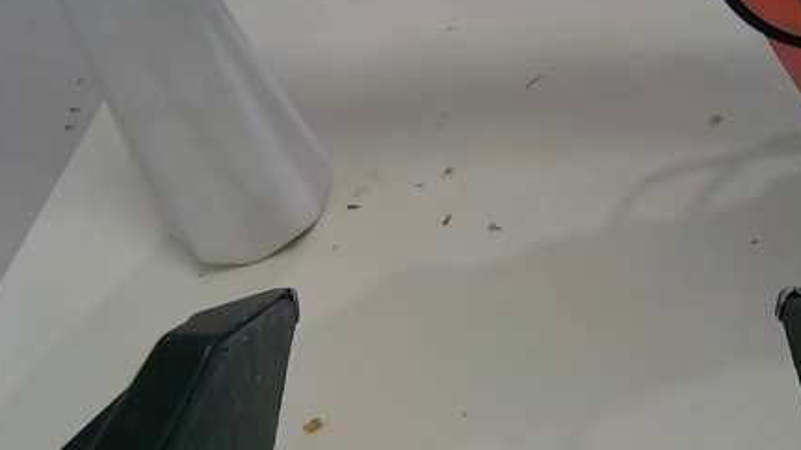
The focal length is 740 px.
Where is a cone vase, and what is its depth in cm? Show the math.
Position in the image: (177, 86)
Endpoints: (112, 112), (249, 44)
Apparent span = √((249 - 112)² + (112 - 44)²) = 153 px
Actual span ≈ 5.9 cm
Distance from the camera = focal length × actual span / apparent span = 740 × 5.9 / 153 = 28.5 cm
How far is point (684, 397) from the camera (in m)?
0.237
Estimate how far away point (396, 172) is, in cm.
35.5
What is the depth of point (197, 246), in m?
0.323
